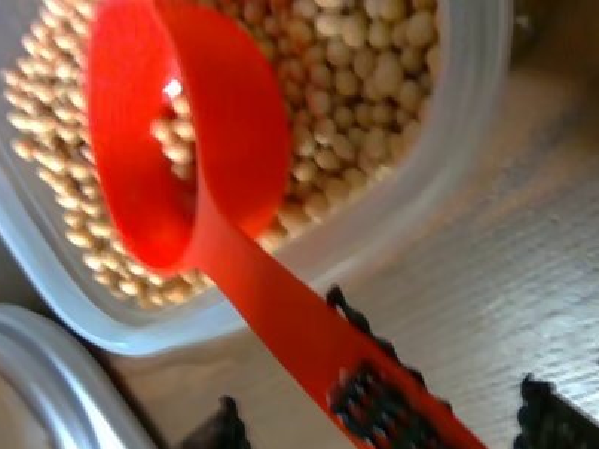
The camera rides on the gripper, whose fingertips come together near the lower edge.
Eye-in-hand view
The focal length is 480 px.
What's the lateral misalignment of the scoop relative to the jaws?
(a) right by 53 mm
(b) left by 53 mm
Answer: (b)
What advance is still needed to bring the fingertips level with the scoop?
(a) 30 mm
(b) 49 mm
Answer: (b)
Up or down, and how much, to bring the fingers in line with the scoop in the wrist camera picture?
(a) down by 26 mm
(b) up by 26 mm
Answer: (b)
